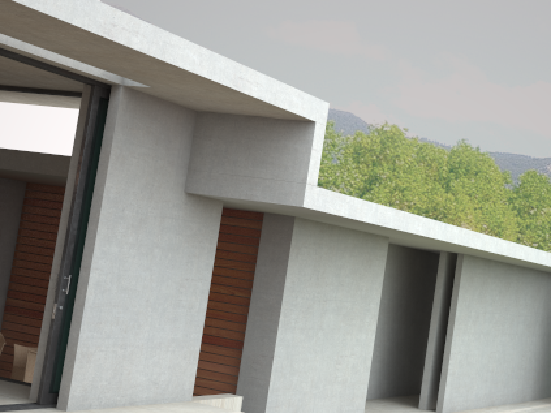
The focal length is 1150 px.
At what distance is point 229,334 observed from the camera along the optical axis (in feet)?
52.2

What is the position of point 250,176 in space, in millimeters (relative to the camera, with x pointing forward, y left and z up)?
(12563, 261, 328)

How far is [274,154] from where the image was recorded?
40.9 feet

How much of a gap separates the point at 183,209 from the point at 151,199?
63cm

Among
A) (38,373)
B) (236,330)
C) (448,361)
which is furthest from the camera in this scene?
(448,361)

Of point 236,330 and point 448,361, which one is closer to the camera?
point 236,330

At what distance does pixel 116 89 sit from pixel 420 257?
12.9 m

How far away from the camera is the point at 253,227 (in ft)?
52.2

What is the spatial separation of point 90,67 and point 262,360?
218 inches

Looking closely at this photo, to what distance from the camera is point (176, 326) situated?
1314 centimetres

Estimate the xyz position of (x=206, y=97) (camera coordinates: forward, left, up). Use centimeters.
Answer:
(1163, 69, 110)

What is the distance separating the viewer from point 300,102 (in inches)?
469

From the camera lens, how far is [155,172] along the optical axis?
40.8ft

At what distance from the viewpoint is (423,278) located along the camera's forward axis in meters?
23.9

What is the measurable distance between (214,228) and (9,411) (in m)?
3.44

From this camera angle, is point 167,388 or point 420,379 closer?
point 167,388

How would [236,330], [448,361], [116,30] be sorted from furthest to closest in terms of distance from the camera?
[448,361] > [236,330] > [116,30]

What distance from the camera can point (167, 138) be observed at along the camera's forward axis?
41.1 ft

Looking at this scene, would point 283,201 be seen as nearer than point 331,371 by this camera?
Yes

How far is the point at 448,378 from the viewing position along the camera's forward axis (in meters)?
21.5

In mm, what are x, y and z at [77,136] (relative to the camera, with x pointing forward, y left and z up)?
(11913, 2005, 722)

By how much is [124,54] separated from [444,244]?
8.98m

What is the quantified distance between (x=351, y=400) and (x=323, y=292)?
2.21 meters
